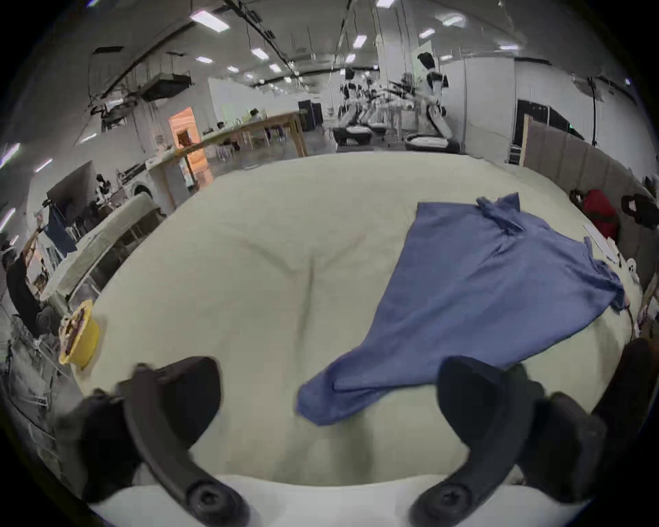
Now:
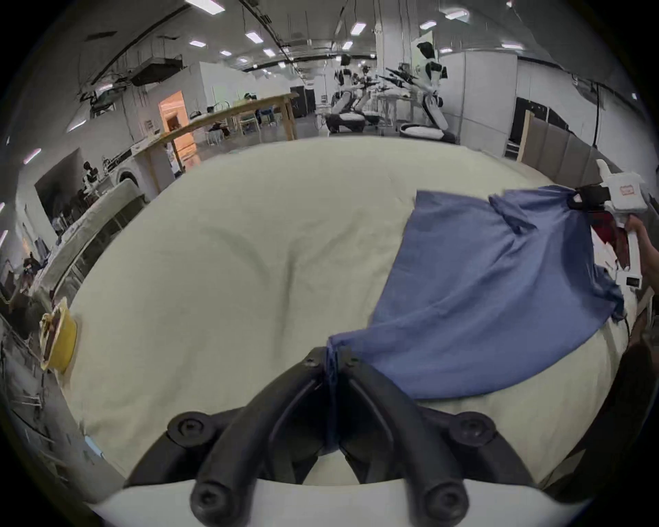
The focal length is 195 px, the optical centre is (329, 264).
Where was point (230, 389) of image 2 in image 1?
[256, 374]
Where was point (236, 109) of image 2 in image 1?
[246, 127]
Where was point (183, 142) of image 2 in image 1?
[194, 156]
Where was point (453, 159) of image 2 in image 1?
[454, 170]
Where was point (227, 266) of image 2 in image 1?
[251, 271]
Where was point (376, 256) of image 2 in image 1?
[382, 261]
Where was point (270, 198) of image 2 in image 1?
[287, 212]
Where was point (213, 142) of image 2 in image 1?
[224, 157]
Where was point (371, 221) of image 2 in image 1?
[378, 231]
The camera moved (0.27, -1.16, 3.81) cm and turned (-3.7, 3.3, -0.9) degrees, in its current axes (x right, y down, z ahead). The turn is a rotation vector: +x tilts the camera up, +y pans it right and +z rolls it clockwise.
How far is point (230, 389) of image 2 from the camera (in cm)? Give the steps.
Same point in image 1: (256, 374)
Lens distortion: too large to triangulate
Estimated depth: about 14.1 cm
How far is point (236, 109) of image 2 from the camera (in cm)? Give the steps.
Same point in image 1: (246, 127)
Lens distortion: too large to triangulate
Estimated depth: about 112.2 cm
